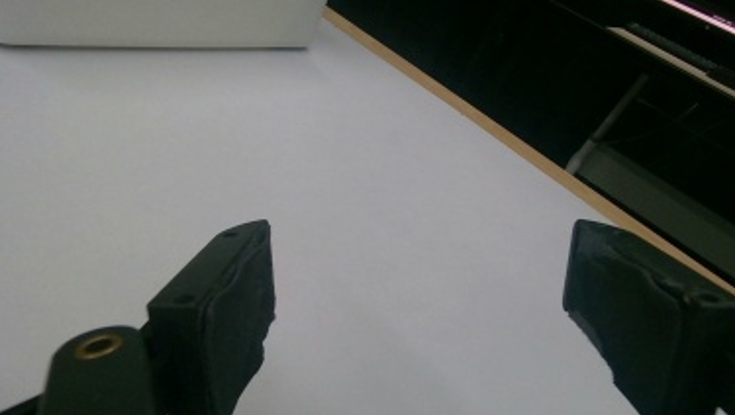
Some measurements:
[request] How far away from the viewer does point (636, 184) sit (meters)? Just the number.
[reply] 1.566
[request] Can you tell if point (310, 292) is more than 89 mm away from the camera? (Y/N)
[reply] Y
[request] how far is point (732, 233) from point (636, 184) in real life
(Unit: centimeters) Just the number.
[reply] 33.7
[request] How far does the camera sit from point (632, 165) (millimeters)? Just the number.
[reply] 1565
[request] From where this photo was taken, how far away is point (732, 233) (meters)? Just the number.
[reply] 1.412
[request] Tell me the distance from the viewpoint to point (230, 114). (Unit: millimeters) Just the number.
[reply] 302
